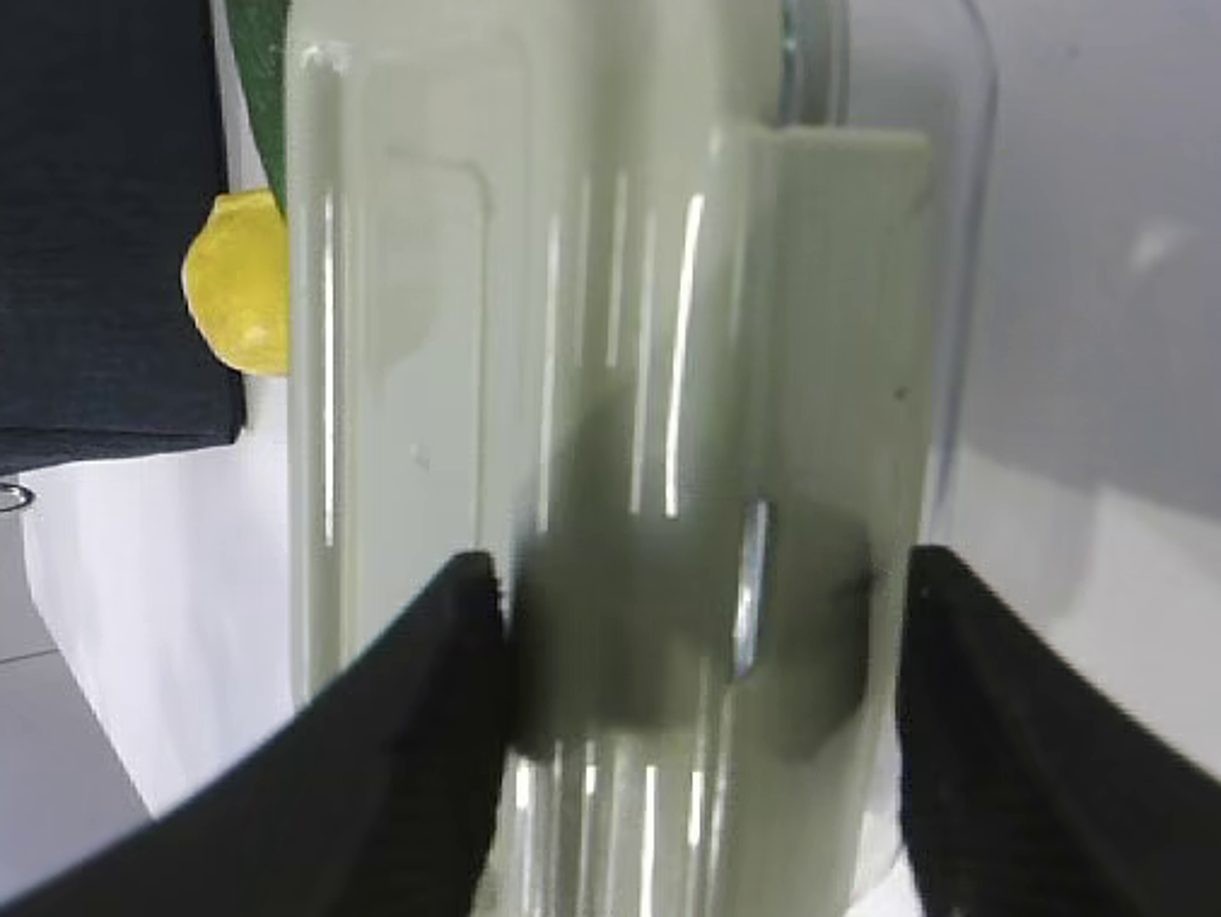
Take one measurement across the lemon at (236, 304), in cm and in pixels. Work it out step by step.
Real size ≈ 3.8 cm
Edges: (236, 196), (236, 368)
Size in pixels = 368 - 196 = 172 px
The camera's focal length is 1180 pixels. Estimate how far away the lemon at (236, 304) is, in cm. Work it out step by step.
Distance = focal length · real size / size in pixels = 1180 · 3.8 / 172 = 26.1 cm
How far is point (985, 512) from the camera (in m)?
0.15
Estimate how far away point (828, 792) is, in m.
0.11
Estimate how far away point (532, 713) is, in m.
0.11
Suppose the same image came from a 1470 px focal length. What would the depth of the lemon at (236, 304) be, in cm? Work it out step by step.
Distance = focal length · real size / size in pixels = 1470 · 3.8 / 172 = 32.5 cm
